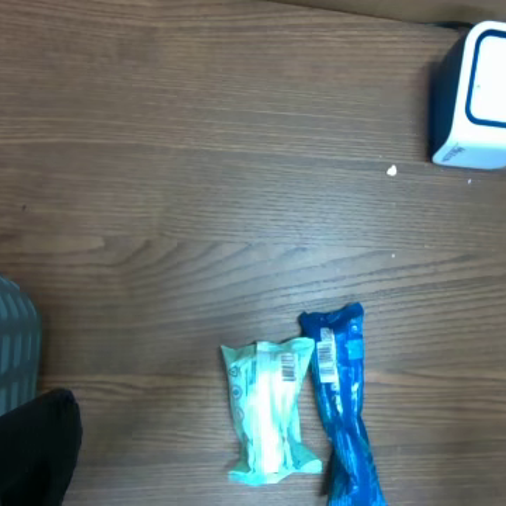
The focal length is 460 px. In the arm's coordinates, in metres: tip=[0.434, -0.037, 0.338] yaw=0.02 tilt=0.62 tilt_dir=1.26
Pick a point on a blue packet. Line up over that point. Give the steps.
Blue packet: at (332, 328)
Where the gripper would land: (229, 334)
Offset right in the picture ≈ 0.092 m
Offset up in the picture ≈ 0.006 m
Picture right, in the arm's axes = (cos(yaw), sin(yaw)) = (cos(0.02), sin(0.02)) = (1.000, 0.020)
Picture up, in the arm's axes = (-sin(yaw), cos(yaw)) = (-0.020, 1.000)
Move = offset right × picture right + offset up × picture up = 0.092 × (1.000, 0.020) + 0.006 × (-0.020, 1.000) = (0.092, 0.008) m
New position = tip + move = (0.434, -0.037) + (0.092, 0.008) = (0.526, -0.029) m
Length of the move = √(0.092² + 0.008²) = 0.092 m
Lined up before the move (within 0.02 m)? 0.092 ≥ 0.02, so no
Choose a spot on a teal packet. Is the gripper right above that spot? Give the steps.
Teal packet: at (266, 366)
Where the gripper would land: (229, 334)
Offset right in the picture ≈ 0.030 m
Offset up in the picture ≈ -0.026 m
Picture right, in the arm's axes = (cos(yaw), sin(yaw)) = (cos(0.02), sin(0.02)) = (1.000, 0.020)
Picture up, in the arm's axes = (-sin(yaw), cos(yaw)) = (-0.020, 1.000)
Move = offset right × picture right + offset up × picture up = 0.030 × (1.000, 0.020) + (-0.026) × (-0.020, 1.000) = (0.031, -0.025) m
New position = tip + move = (0.434, -0.037) + (0.031, -0.025) = (0.465, -0.062) m
Length of the move = √(0.031² + (-0.025)²) = 0.040 m
Lined up (within 0.02 m)? 0.040 ≥ 0.02, so no
